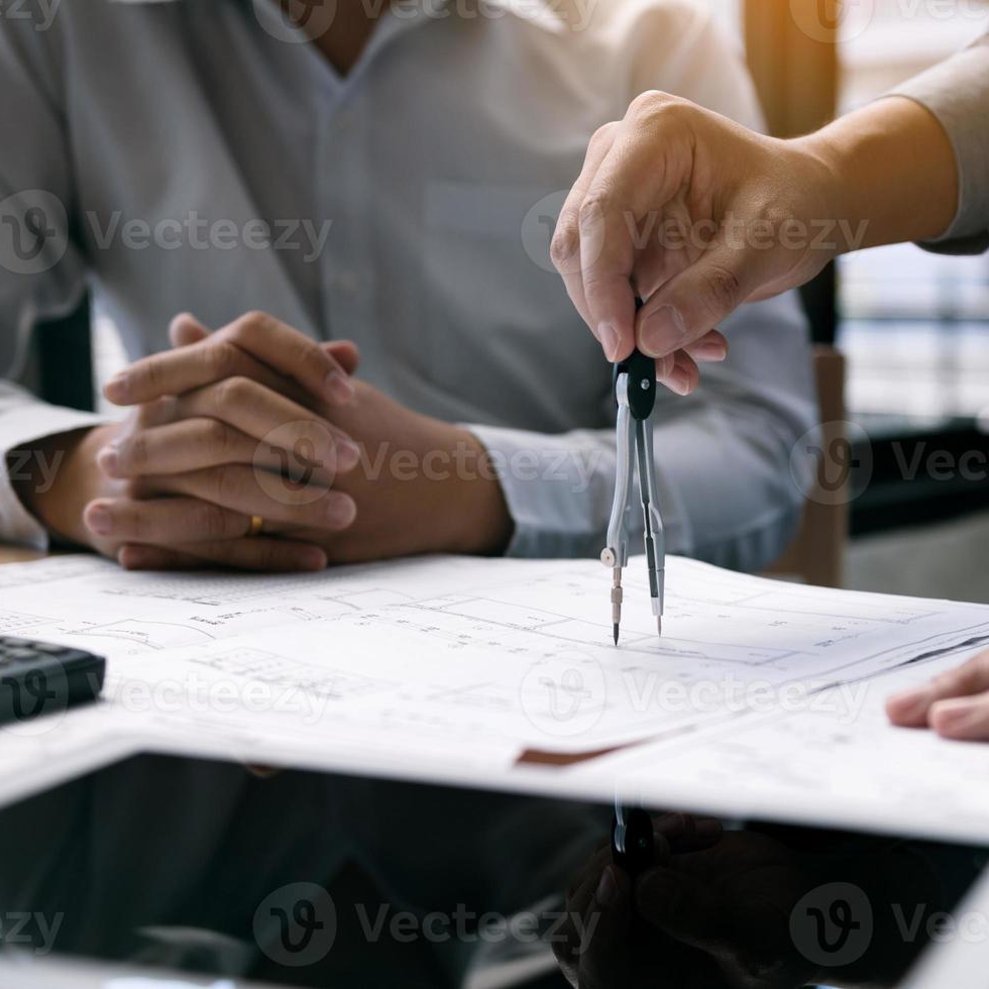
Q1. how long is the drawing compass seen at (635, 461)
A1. Approximately 13.5 centimetres.

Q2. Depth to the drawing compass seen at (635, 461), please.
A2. Approximately 75.7 centimetres.

